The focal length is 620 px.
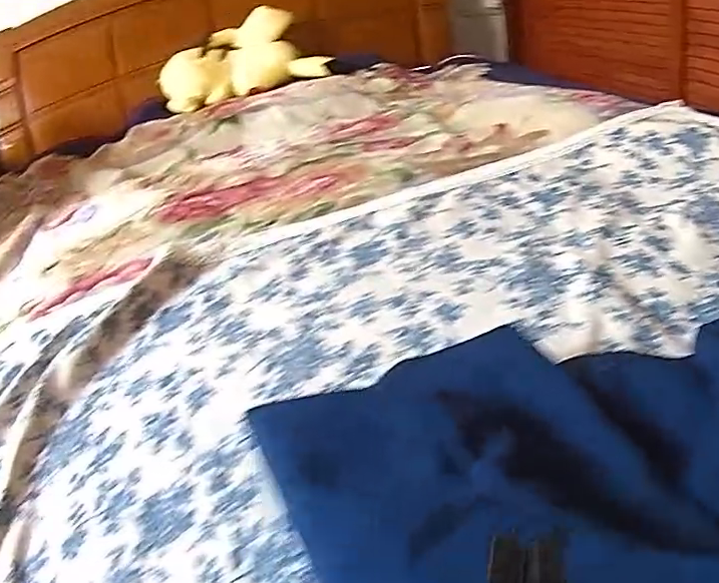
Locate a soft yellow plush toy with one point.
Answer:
(239, 62)

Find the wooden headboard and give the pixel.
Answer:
[214, 2]

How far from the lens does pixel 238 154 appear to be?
1.37 m

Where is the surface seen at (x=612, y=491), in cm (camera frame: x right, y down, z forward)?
(12.6, 10.1, 28.0)

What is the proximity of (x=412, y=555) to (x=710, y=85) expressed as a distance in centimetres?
109.1

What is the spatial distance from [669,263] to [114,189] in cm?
115.3

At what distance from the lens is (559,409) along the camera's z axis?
346mm

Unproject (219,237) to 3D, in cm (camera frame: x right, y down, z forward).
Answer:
(-19.9, -7.8, 85.0)

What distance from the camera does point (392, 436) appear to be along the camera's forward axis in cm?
31.3

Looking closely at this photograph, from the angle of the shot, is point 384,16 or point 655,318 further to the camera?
point 384,16

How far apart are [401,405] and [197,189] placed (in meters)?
0.92

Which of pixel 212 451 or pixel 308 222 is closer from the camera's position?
pixel 212 451

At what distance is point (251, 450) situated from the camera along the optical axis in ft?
1.41

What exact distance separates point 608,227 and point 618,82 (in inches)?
33.26

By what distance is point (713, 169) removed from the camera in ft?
2.17

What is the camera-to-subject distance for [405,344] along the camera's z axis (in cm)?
51.0

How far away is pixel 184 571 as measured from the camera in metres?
0.34

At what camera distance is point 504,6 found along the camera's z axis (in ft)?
5.36

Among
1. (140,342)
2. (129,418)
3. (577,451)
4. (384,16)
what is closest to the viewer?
(577,451)
